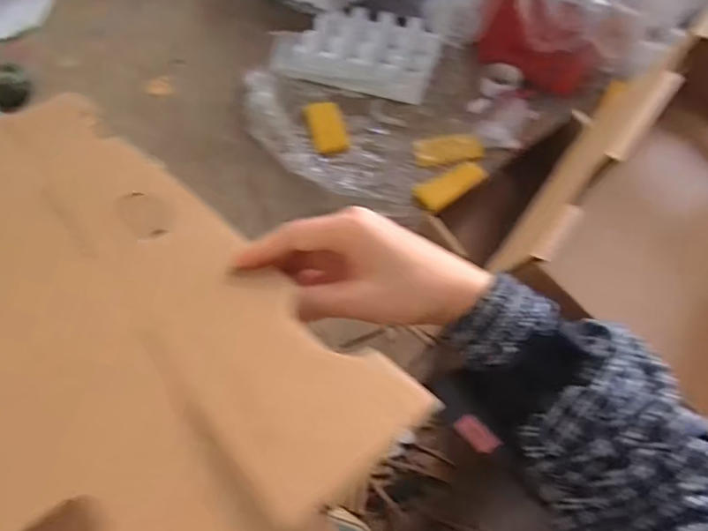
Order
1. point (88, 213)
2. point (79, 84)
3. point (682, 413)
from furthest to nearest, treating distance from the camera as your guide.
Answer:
point (79, 84) > point (88, 213) > point (682, 413)

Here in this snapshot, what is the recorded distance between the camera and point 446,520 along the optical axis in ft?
2.463

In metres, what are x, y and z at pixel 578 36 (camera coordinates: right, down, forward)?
(0.459, -0.468, 1.080)

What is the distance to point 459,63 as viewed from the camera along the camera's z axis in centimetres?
113.3

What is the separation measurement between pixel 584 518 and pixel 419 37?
121.4 cm

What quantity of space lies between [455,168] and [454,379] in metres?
0.768

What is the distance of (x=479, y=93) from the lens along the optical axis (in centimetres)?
120.7

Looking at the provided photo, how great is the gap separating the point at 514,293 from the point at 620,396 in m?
0.075

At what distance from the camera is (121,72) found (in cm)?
139.8

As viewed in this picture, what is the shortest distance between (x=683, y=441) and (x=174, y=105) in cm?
121.2

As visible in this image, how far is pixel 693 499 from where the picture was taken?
0.823 ft

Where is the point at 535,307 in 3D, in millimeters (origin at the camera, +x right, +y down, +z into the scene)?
(103, 24, 299)

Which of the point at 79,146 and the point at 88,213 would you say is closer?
the point at 88,213

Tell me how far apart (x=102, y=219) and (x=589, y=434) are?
36.7cm

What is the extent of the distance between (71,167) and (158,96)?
2.686 ft

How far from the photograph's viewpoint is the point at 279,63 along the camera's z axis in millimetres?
1223

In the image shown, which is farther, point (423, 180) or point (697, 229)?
point (423, 180)

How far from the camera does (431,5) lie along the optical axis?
127.3cm

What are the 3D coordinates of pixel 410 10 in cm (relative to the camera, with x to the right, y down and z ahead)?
(14.1, -63.2, 130.8)

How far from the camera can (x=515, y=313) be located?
0.293 meters

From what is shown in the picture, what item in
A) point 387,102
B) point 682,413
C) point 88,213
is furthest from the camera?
point 387,102

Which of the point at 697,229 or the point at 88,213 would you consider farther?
the point at 697,229

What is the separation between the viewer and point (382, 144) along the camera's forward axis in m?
1.184
